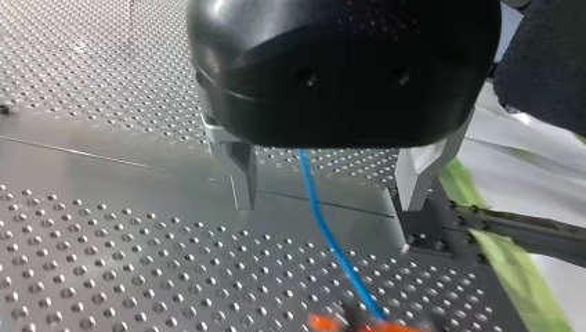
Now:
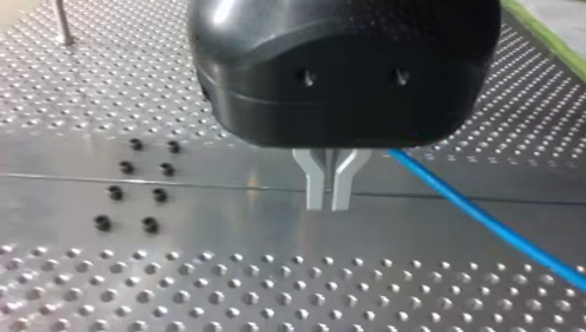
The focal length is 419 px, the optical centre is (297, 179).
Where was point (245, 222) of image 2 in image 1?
[27, 167]
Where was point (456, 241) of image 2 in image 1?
[200, 208]
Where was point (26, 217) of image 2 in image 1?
out of view
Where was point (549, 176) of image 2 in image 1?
[318, 182]
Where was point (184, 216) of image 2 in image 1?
out of view
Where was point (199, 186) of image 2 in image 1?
[7, 139]
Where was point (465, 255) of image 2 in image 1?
[199, 217]
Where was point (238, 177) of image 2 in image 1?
[44, 139]
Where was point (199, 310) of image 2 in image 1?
out of view
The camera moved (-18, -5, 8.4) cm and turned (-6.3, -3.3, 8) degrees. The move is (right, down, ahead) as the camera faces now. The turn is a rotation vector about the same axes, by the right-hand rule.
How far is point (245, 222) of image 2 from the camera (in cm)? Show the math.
Same point in image 1: (27, 167)
Lens distortion: small
Without the rotation = (27, 167) rotated by (6.3, 3.3, -8) degrees = (57, 157)
Disparity in x = 57 - 245 = -188 px
Pixels from centre = 57 - 297 = -240 px
Depth = (focal length * move right - pixels from centre * move ahead) / disparity = (419 * (-18) - (-240) * 8.4) / (-188) = (-7542 - (-2016)) / (-188) = -5526 / (-188) = 29.4 cm
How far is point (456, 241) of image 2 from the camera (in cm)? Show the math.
Same point in image 1: (200, 208)
Lens distortion: small
Without the rotation = (200, 208) rotated by (6.3, 3.3, -8) degrees = (227, 173)
Disparity in x = 227 - 456 = -229 px
Pixels from centre = 227 - 297 = -70 px
Depth = (focal length * move right - pixels from centre * move ahead) / disparity = (419 * (-18) - (-70) * 8.4) / (-229) = (-7542 - (-588)) / (-229) = -6954 / (-229) = 30.4 cm
